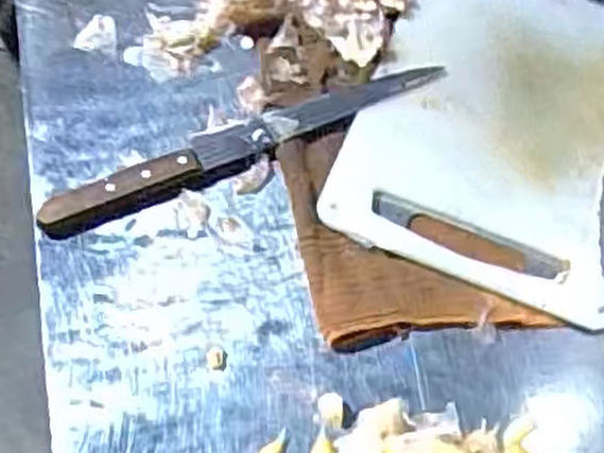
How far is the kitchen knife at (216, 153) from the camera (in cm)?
68.9
